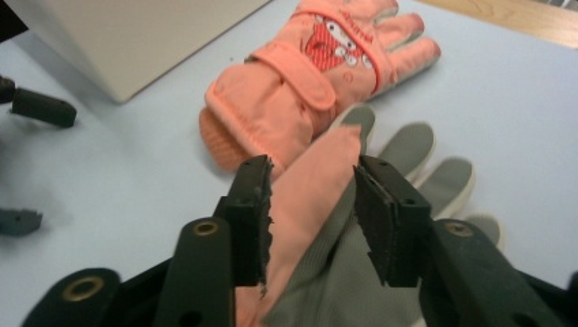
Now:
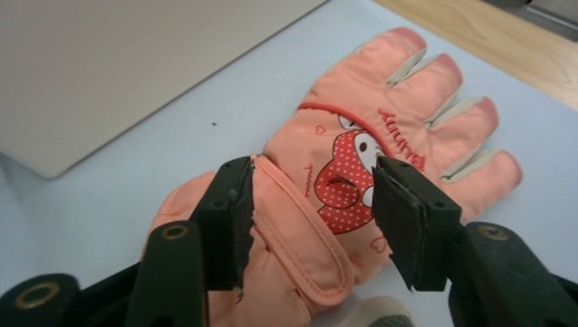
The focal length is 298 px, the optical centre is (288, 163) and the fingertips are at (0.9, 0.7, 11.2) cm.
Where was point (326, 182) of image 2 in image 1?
[311, 46]
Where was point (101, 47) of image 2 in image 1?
out of view
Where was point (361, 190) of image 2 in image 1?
[333, 48]
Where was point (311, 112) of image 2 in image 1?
[298, 17]
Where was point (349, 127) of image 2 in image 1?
[322, 20]
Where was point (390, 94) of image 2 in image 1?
[346, 4]
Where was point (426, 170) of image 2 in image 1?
[374, 44]
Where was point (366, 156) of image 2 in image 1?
[334, 32]
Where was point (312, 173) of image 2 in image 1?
[303, 42]
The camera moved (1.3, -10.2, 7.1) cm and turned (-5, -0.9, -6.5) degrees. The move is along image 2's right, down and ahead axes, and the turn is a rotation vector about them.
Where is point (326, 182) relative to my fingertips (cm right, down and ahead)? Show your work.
In image 1: (311, 46)
Lens distortion: small
Corrected for the turn = (311, 46) rotated by (5, 0.9, 6.5) degrees = (332, 18)
Shift in y = 18 - 182 = -164 px
Pixels from centre = 18 - 163 = -145 px
Depth = (focal length * move down - pixels from centre * move ahead) / shift = (298 * (-10.2) - (-145) * 7.1) / (-164) = (-3039.6 - (-1029.5)) / (-164) = -2010.1 / (-164) = 12.3 cm
Right of the camera = (x - centre x) * depth / focal length = (326 - 288) * 12.3 / 298 = 1.6 cm
Down from the camera = (y - centre y) * depth / focal length = (182 - 163) * 12.3 / 298 = 0.8 cm
Offset = (right, down, depth) - fingertips = (1.6, 0.8, 12.3) - (0.9, 0.7, 11.2) = (0.7, 0.1, 1.1) cm
Between the fingers? maybe
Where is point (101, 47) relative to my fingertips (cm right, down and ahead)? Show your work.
In image 1: out of view, so can't triangulate
Depth by eye ~ 15.4 cm
Right of the camera ~ -9.8 cm
Down from the camera ~ -6.1 cm
Offset = (right, down, depth) - fingertips = (-9.8, -6.1, 15.4) - (0.9, 0.7, 11.2) = (-10.7, -6.8, 4.2) cm
Between the fingers? no
